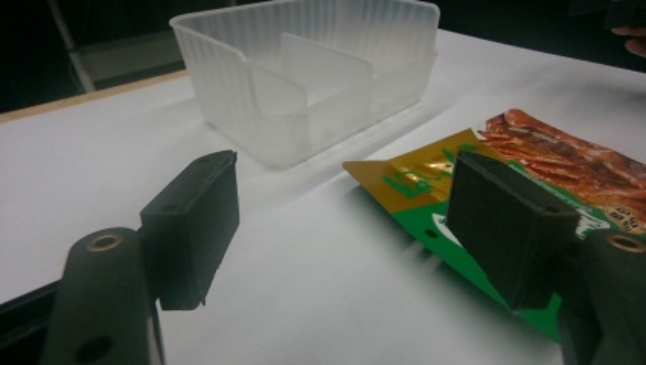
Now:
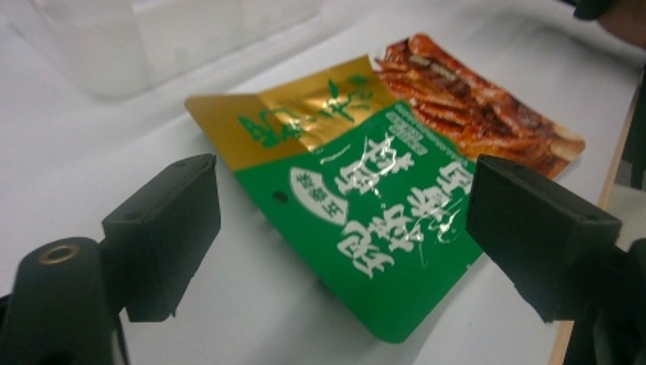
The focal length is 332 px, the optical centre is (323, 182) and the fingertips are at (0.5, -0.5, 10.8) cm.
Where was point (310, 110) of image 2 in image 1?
[433, 171]
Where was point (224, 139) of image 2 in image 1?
[378, 190]
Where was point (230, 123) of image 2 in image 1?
[378, 180]
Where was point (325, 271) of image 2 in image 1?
[482, 284]
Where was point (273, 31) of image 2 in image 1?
[388, 115]
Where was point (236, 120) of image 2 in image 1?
[381, 178]
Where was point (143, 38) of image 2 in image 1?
[309, 123]
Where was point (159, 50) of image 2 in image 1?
[315, 132]
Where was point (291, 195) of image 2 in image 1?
[439, 233]
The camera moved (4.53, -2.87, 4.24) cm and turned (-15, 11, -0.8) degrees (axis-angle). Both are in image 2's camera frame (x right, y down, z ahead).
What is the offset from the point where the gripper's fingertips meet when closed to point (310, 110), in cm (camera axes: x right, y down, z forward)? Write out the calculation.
Match in image 1: (433, 171)
Lens distortion: small
Corrected for the turn = (433, 171) rotated by (15, -11, 0.8) degrees = (369, 85)
Parallax in x = 369 - 310 = 59 px
Pixels from centre = 369 - 323 = 46 px
Depth = (focal length * move right - pixels from centre * move ahead) / parallax = (332 * 4.53 - 46 * 4.24) / 59 = (1503.96 - 195.04) / 59 = 1308.92 / 59 = 22.2 cm
Right of the camera = (x - centre x) * depth / focal length = (310 - 323) * 22.2 / 332 = -0.9 cm
Down from the camera = (y - centre y) * depth / focal length = (110 - 182) * 22.2 / 332 = -4.8 cm
Offset = (right, down, depth) - fingertips = (-0.9, -4.8, 22.2) - (0.5, -0.5, 10.8) = (-1.4, -4.3, 11.4) cm
Between the fingers? no
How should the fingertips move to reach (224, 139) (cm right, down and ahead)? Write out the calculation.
Match in image 1: (378, 190)
Lens distortion: small
Corrected for the turn = (378, 190) rotated by (15, -11, 0.8) degrees = (315, 102)
Parallax in x = 315 - 224 = 91 px
Pixels from centre = 315 - 323 = -8 px
Depth = (focal length * move right - pixels from centre * move ahead) / parallax = (332 * 4.53 - (-8) * 4.24) / 91 = (1503.96 - (-33.92)) / 91 = 1537.88 / 91 = 16.9 cm
Right of the camera = (x - centre x) * depth / focal length = (224 - 323) * 16.9 / 332 = -5.0 cm
Down from the camera = (y - centre y) * depth / focal length = (139 - 182) * 16.9 / 332 = -2.2 cm
Offset = (right, down, depth) - fingertips = (-5.0, -2.2, 16.9) - (0.5, -0.5, 10.8) = (-5.5, -1.7, 6.1) cm
Between the fingers? no
